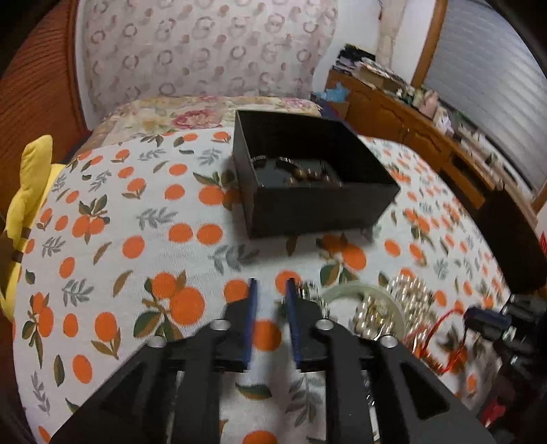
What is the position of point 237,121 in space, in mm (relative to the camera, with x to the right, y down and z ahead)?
(-34, -108, 180)

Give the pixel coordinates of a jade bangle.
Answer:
(362, 294)

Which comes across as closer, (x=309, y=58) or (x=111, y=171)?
(x=111, y=171)

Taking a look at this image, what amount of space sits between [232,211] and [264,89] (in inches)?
81.68

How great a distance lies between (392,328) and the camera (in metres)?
0.125

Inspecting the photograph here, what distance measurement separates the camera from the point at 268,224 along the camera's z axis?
0.510 ft

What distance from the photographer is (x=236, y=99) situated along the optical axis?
3.588 feet

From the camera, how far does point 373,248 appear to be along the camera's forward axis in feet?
0.608

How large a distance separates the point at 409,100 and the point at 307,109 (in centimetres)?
104.9

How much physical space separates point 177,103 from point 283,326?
130.3cm

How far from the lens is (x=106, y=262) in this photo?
12.8 cm

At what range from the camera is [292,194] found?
0.133 metres

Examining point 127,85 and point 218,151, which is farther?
point 127,85

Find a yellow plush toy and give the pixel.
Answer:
(31, 212)

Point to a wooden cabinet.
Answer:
[444, 143]

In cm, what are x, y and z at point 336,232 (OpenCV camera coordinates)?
(5.9, 0.0, 18.8)

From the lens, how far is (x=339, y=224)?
18.0 cm

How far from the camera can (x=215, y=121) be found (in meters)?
0.886

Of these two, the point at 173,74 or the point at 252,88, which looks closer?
the point at 173,74

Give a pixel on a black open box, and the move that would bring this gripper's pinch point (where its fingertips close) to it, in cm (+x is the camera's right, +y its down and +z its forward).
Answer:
(318, 178), offset (4.5, -8.9, 7.1)

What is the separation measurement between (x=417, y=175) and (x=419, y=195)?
76 mm
